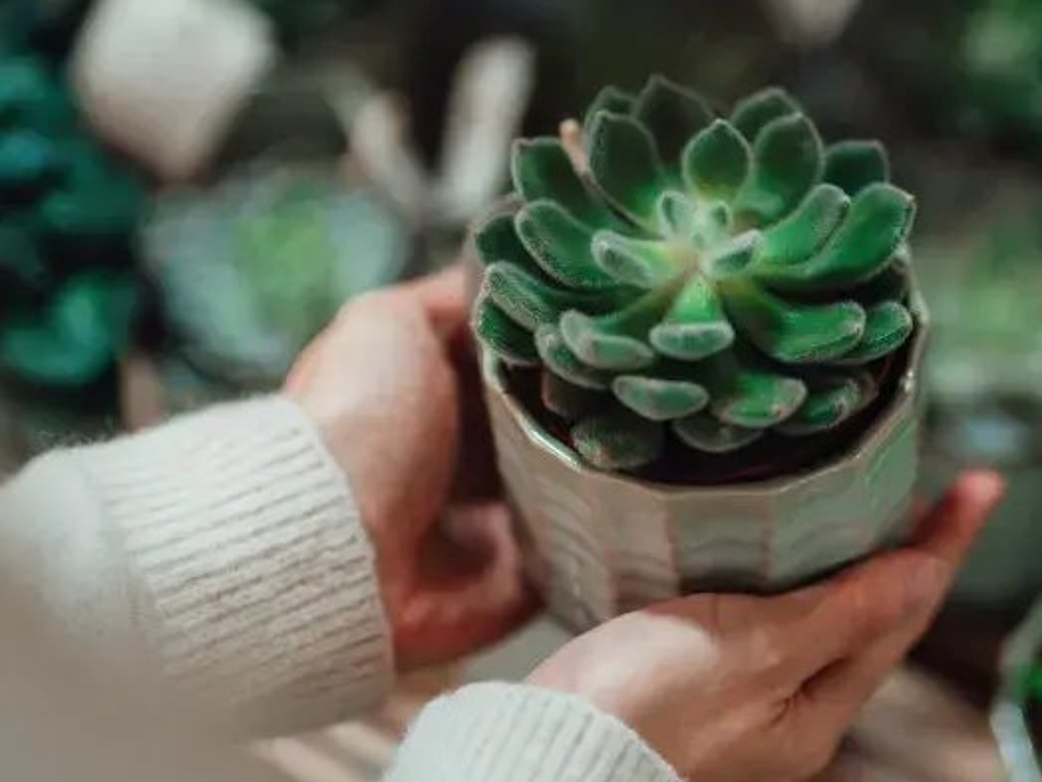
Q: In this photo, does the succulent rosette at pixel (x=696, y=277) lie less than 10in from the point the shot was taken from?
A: no
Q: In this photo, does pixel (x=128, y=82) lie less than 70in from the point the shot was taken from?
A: yes
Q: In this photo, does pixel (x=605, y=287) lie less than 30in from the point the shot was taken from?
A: yes
